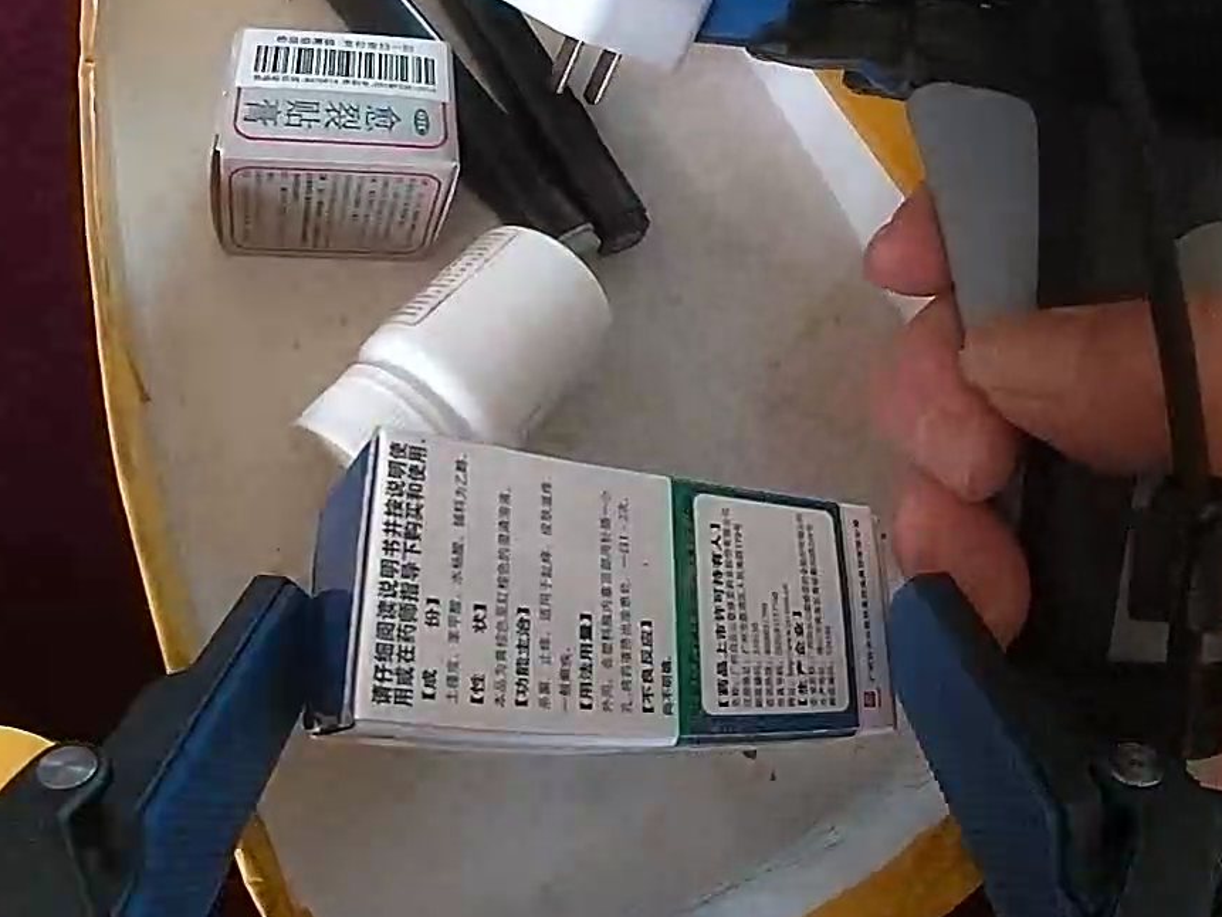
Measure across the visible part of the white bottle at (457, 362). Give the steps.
Real span ≈ 3.1 cm
Edge pixels: (402, 307), (528, 433)
Span in pixels = √((528 - 402)² + (433 - 307)²) = 178 px
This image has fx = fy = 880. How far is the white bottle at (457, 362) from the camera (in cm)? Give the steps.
Depth = focal length · real span / span in pixels = 880 · 3.1 / 178 = 15.3 cm
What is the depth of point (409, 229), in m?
0.176
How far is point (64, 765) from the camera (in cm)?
6.8
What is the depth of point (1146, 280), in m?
0.097
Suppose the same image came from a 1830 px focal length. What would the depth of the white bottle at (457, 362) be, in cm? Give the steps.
Depth = focal length · real span / span in pixels = 1830 · 3.1 / 178 = 31.9 cm
